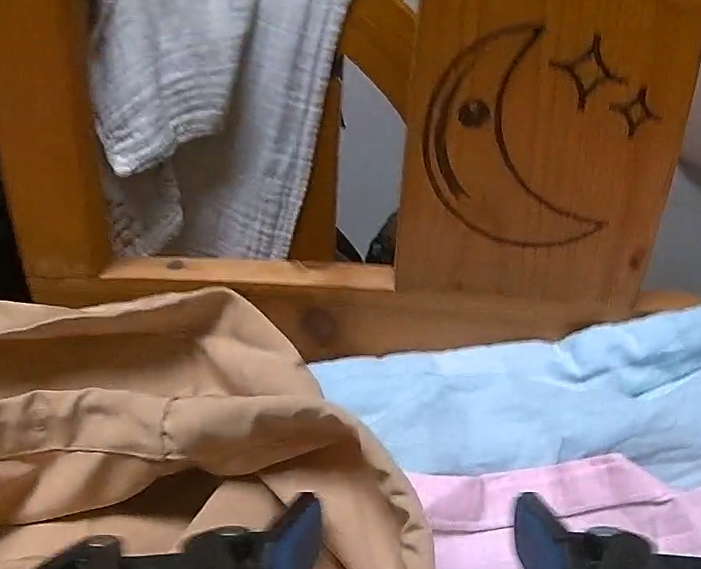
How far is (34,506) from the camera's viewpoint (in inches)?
6.25

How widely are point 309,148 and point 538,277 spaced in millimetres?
445

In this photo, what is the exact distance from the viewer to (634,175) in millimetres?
226

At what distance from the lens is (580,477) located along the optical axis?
0.195m

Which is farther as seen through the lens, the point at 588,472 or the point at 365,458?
the point at 588,472

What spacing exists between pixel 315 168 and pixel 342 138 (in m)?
0.068

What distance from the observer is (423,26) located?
0.208 meters

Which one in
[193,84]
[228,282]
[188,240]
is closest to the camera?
[228,282]

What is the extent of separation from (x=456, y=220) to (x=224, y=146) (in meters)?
0.464

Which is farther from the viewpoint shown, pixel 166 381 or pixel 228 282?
pixel 228 282

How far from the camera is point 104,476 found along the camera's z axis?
157mm

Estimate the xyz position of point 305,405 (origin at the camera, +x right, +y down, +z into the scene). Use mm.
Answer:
(-11, 29, 144)

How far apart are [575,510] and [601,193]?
0.418ft

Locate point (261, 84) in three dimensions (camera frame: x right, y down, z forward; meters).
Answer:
(-0.098, -0.214, 0.613)

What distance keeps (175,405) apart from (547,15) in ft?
0.600

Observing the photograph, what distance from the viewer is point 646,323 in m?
0.253

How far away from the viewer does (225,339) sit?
0.211 meters

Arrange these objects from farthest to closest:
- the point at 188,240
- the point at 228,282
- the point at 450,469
the point at 188,240, the point at 228,282, the point at 450,469

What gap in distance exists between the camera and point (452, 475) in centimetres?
20.4

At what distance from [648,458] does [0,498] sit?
226 millimetres

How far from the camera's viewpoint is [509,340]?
0.867 feet

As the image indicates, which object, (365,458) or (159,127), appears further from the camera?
(159,127)

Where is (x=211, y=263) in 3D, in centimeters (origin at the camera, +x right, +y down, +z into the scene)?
(-6.6, -1.1, 28.2)
